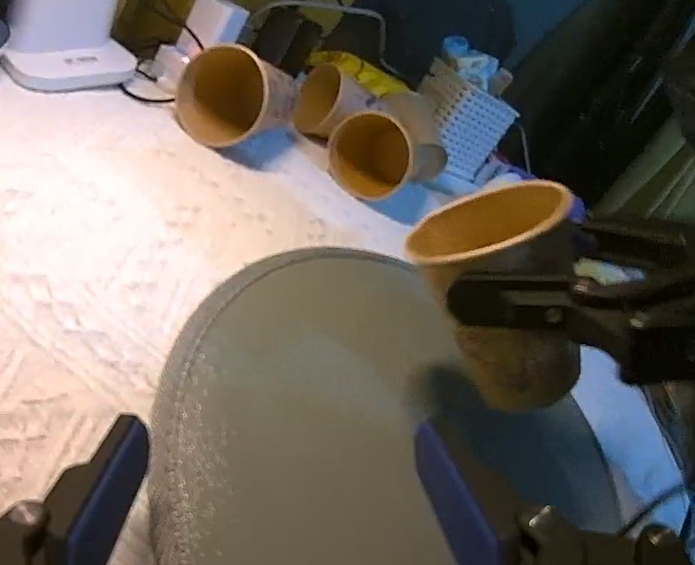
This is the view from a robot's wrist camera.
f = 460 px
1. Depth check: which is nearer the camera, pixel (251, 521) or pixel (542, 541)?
pixel (542, 541)
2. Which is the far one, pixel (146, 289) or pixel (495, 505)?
Pixel (146, 289) is the farther one.
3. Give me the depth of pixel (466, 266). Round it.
Approximately 17cm.
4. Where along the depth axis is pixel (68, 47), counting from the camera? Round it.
Looks like 27cm.
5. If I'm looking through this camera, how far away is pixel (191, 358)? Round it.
Pixel (191, 358) sits about 17cm away.
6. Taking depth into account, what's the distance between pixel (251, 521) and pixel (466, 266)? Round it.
I'd say 12cm.
